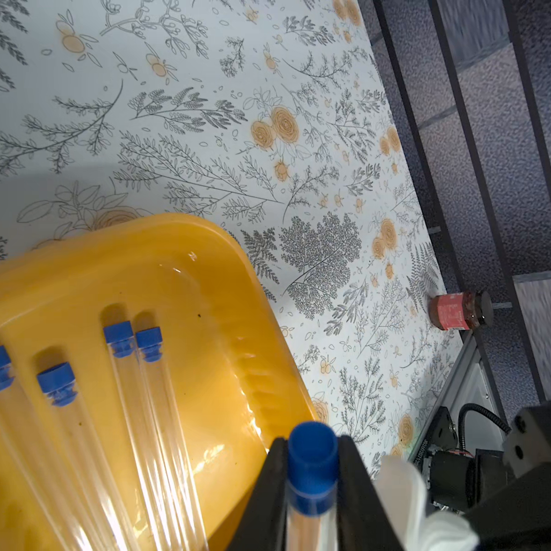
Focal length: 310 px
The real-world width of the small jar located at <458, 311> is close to 5.5 centimeters.
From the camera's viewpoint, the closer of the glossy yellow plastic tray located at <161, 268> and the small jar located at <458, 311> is the glossy yellow plastic tray.
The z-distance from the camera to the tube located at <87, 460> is 18.4 centimeters.
